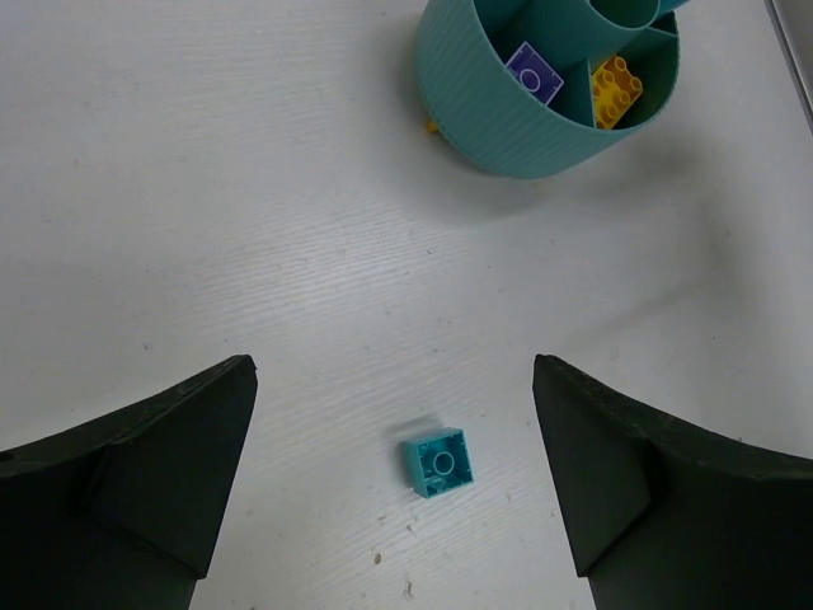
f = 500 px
- If the yellow brick at (615, 93) shifted slightly right in the frame, would the horizontal distance between the yellow brick at (615, 93) and the lone teal brick at (440, 464) shrink?
- No.
- If the yellow brick at (615, 93) had been mistakenly moved to exactly where the lone teal brick at (440, 464) is, which way would it need to go back in the image, left or right?
- Right.
- With image rows numbered from the top starting at zero, is the row number of the yellow brick at (615, 93) smaller than that of the lone teal brick at (440, 464)?
- Yes.
